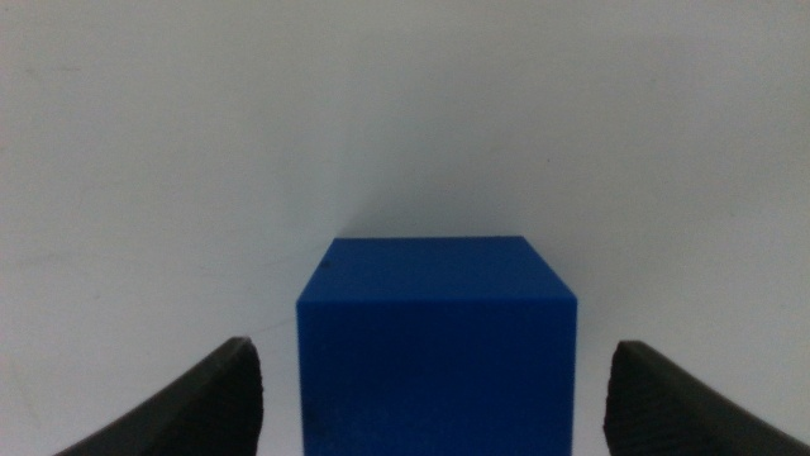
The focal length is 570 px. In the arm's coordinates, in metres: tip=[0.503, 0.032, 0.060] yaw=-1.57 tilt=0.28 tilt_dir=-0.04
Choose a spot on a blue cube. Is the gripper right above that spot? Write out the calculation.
Blue cube: at (437, 355)
Spot straight below the gripper: (431, 385)
Offset right in the image ≈ 0.001 m
Offset up in the image ≈ 0.010 m
Image right, in the arm's axes = (cos(yaw), sin(yaw)) = (cos(-1.57), sin(-1.57)) = (0.001, -1.000)
Image up, in the arm's axes = (-sin(yaw), cos(yaw)) = (1.000, 0.001)
Move = offset right · image right + offset up · image up = 0.001 · (0.001, -1.000) + 0.010 · (1.000, 0.001) = (0.010, -0.001) m
Goal = tip + move = (0.503, 0.032) + (0.010, -0.001) = (0.513, 0.031) m
Distance to move = √(0.010² + (-0.001)²) = 0.010 m
Lined up (within 0.02 m)? 0.010 < 0.02, so yes
